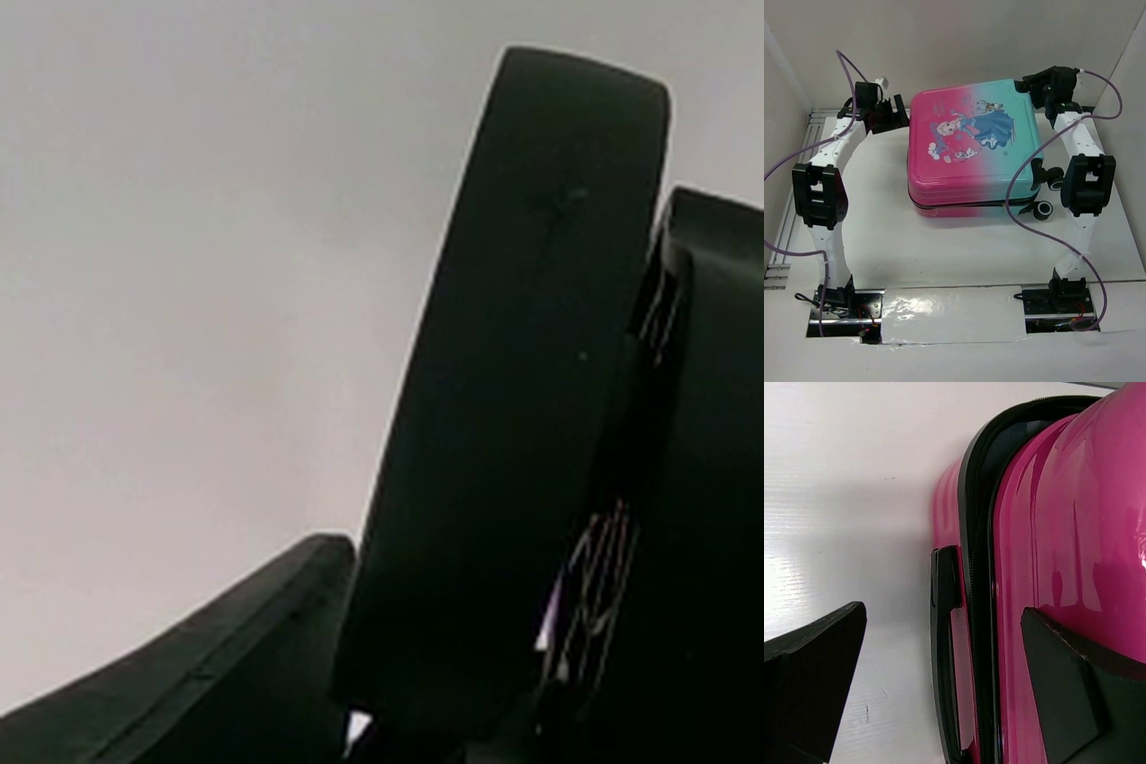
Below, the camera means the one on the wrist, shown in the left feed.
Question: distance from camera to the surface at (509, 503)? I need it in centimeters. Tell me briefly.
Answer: Roughly 9.5 centimetres.

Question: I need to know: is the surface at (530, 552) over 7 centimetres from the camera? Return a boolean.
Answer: true

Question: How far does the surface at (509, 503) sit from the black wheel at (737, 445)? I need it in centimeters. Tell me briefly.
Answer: Looks like 1.7 centimetres.

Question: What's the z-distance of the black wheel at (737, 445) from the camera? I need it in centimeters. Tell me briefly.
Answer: About 9.7 centimetres.

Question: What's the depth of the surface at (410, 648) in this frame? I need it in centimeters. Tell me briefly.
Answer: Approximately 9.7 centimetres.

